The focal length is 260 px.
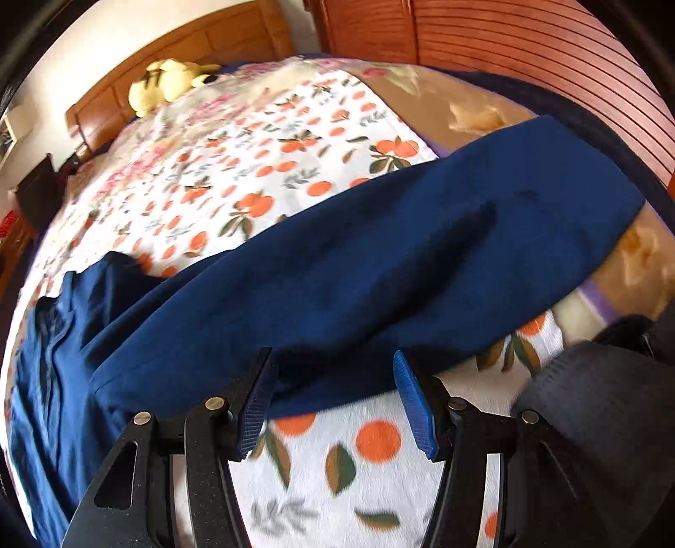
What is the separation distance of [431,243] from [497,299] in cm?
4.4

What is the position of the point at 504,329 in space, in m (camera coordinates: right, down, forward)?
(0.085, 0.021, 0.112)

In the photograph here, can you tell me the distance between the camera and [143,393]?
11.5 centimetres

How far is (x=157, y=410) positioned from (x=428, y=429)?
0.145 meters

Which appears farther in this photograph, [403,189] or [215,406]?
[403,189]

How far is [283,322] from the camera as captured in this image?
0.122 meters

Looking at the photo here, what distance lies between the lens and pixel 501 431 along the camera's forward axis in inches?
2.29

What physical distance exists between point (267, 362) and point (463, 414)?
0.237 feet

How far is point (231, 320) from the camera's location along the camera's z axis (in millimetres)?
125

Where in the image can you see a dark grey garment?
[599, 422]

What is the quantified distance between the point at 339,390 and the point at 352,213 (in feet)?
0.298

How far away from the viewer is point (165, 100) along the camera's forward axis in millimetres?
812

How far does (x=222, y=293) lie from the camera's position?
127mm

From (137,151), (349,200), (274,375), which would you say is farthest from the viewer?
(137,151)

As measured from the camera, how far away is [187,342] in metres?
0.122

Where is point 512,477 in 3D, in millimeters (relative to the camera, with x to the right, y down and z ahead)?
(46, 50, 43)

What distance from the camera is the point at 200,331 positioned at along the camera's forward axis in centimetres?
12.3
